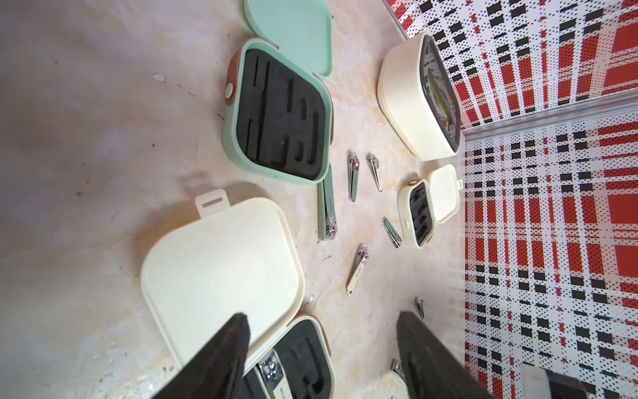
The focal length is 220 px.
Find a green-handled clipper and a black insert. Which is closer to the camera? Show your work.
Green-handled clipper: at (326, 218), depth: about 24.7 cm
Black insert: at (282, 107), depth: about 21.5 cm
Comparison: 21.5 < 24.7
Closer to the camera: black insert
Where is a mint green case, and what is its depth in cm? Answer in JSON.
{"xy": [293, 24], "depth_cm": 23.1}
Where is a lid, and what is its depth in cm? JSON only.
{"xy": [222, 268], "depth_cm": 17.6}
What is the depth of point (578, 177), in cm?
60.3
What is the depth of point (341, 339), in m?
0.270
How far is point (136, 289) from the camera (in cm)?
13.9
